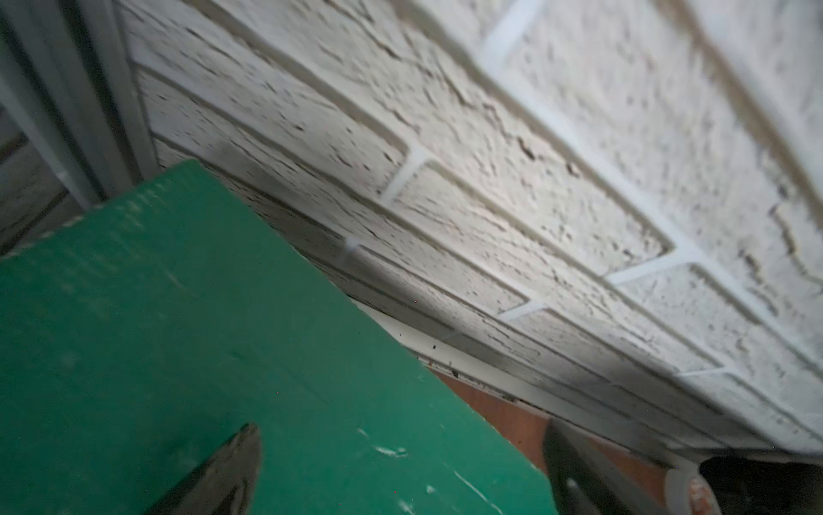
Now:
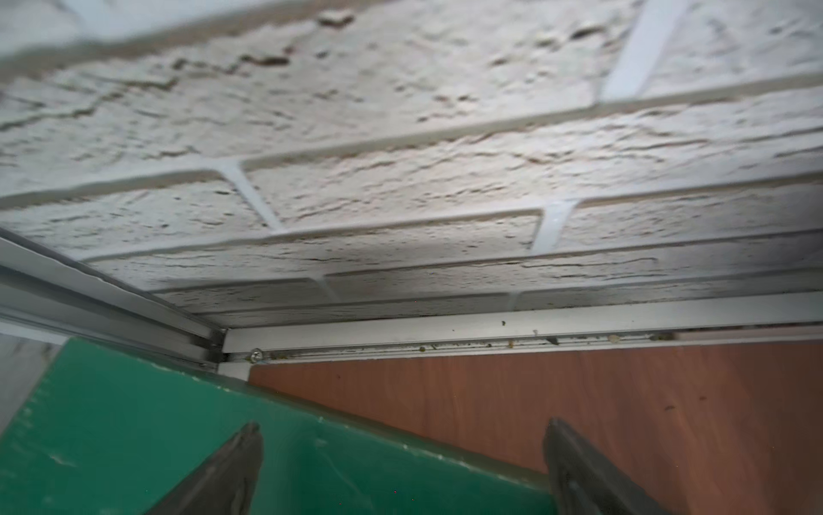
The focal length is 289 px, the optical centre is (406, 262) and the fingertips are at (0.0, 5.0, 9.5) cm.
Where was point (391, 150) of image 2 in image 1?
[512, 225]
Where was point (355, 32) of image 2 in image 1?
[572, 180]
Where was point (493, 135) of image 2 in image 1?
[557, 256]
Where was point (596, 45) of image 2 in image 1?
[625, 260]
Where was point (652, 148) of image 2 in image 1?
[595, 306]
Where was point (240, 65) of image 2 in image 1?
[513, 138]
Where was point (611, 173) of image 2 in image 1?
[572, 305]
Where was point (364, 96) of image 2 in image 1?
[537, 199]
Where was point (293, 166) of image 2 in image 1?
[456, 187]
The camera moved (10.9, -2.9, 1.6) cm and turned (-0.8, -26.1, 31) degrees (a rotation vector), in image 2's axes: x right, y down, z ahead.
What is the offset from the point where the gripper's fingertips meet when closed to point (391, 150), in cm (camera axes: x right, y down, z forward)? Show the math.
Match in image 1: (512, 225)
Lens distortion: small
With the camera's turn undone = (512, 225) rotated by (0.8, 26.1, -31) degrees = (646, 101)
Shift in x = 646 - 391 = 255 px
Pixels from centre = 646 - 406 = 240 px
Depth = (focal length * move right - pixels from centre * move ahead) / shift = (289 * 10.9 - 240 * 1.6) / 255 = (3150.1 - 384) / 255 = 2766.1 / 255 = 10.8 cm
Right of the camera ~ -0.6 cm
Down from the camera ~ -4.0 cm
From the fingertips = (right, down, depth) - fingertips = (-0.6, -4.0, 10.8) - (0.0, 5.0, 9.5) = (-0.6, -9.0, 1.3) cm
If I closed now, would that point be between the fingertips? no
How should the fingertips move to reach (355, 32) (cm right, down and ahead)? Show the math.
Match in image 1: (572, 180)
Lens distortion: small
With the camera's turn undone = (572, 180) rotated by (0.8, 26.1, -31) degrees = (704, -15)
Shift in x = 704 - 355 = 349 px
Pixels from centre = 704 - 406 = 298 px
Depth = (focal length * move right - pixels from centre * move ahead) / shift = (289 * 10.9 - 298 * 1.6) / 349 = (3150.1 - 476.8) / 349 = 2673.3 / 349 = 7.7 cm
Right of the camera ~ -1.3 cm
Down from the camera ~ -5.7 cm
From the fingertips = (right, down, depth) - fingertips = (-1.3, -5.7, 7.7) - (0.0, 5.0, 9.5) = (-1.3, -10.7, -1.8) cm
If I closed now, would that point be between the fingertips? no
